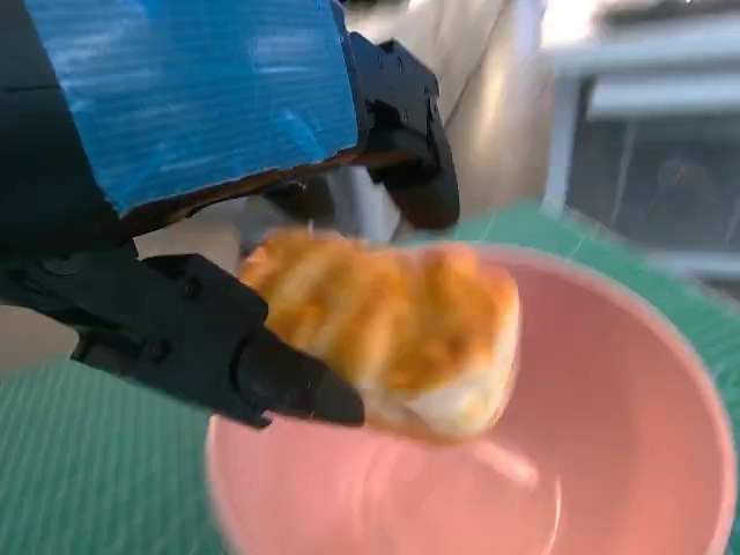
pixel (575,441) depth (from camera): 22.4 centimetres.
sensor-to-pixel (693,411) distance: 16.6 centimetres.
pixel (115,532) / pixel (715,337) distance: 39.4 centimetres.
straight-line distance pixel (563,470) to pixel (693,411): 7.9 centimetres.
pixel (730,261) distance from viewpoint: 102.9 centimetres.
depth margin pixel (715,337) over pixel (563,470): 8.0 centimetres.
pixel (155,480) observed depth: 27.3 centimetres.
